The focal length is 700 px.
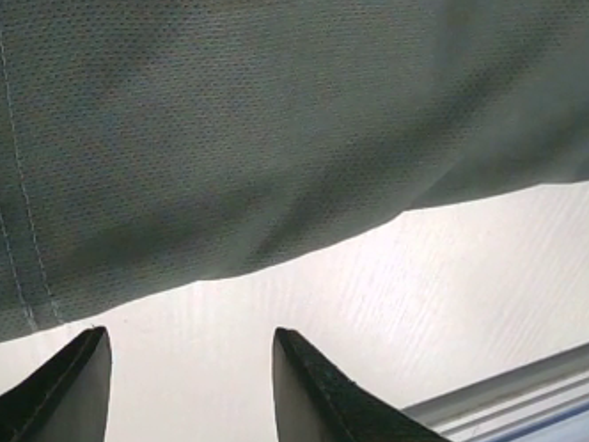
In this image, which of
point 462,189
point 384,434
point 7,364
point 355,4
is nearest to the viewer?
point 384,434

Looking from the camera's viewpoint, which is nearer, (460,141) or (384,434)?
(384,434)

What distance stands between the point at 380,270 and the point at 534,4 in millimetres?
102

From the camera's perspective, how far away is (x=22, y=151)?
14.3cm

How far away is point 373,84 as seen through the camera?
0.178 meters

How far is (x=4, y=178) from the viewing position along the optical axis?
14.3 cm

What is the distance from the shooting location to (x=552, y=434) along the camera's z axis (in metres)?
0.510

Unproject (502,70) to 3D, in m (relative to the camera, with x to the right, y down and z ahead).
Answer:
(0.054, -0.039, 0.195)

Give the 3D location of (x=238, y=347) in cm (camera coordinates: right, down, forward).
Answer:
(-2.0, 4.5, 24.5)

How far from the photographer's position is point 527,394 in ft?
1.409

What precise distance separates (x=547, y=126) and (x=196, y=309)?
0.397 ft

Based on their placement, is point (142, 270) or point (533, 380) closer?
point (142, 270)

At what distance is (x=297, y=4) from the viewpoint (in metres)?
0.152

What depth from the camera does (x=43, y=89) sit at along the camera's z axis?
137 millimetres

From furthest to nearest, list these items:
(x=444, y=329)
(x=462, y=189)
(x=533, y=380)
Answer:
(x=533, y=380) > (x=444, y=329) > (x=462, y=189)

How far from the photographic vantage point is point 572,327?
0.384m

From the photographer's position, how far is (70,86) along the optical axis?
0.140 metres

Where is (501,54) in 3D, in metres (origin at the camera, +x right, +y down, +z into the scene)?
(0.052, -0.043, 0.191)

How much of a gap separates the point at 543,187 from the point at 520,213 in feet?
0.041

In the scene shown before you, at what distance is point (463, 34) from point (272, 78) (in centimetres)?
5.2

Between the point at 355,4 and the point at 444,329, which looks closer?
the point at 355,4

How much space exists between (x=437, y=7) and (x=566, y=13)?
4.2 centimetres

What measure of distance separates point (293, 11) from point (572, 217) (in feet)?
0.590
